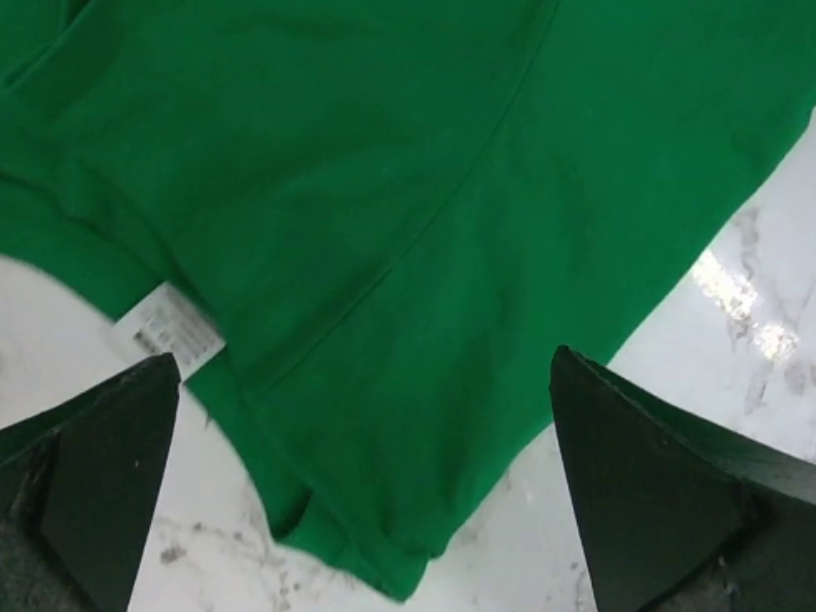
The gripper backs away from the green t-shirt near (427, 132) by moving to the left.
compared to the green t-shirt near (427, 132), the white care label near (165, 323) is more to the left in this shot.
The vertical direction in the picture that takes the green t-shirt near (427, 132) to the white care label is down.
